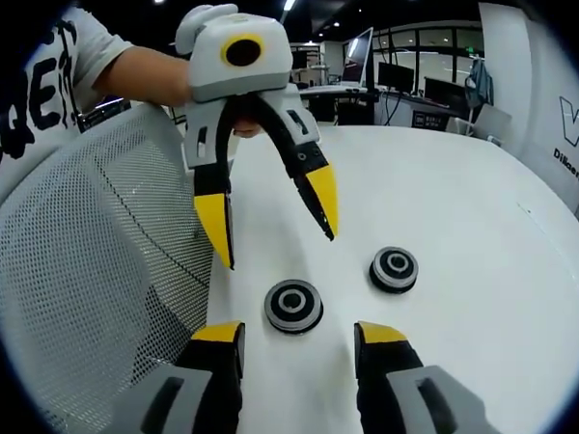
Is the point at x=311, y=190 farther from the camera than the point at x=465, y=242? Return JSON. Answer: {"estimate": false}
Distance, the point at x=465, y=242 to the point at x=427, y=76? Use centimetres. Roughly is fine. Return JSON. Answer: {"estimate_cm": 357}
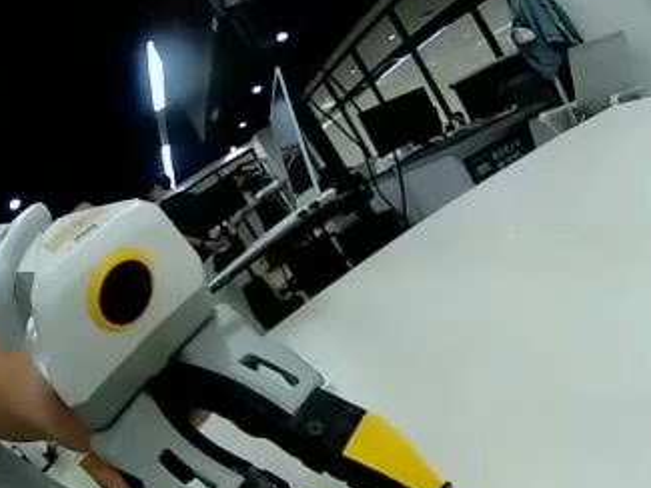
Is the point at x=103, y=367 farther from the camera than the point at x=567, y=25? Return JSON. Answer: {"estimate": false}
Distance, the point at x=505, y=93 to the point at x=567, y=25? Use centimetres. Roughly is fine. Return JSON. Answer: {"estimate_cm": 60}
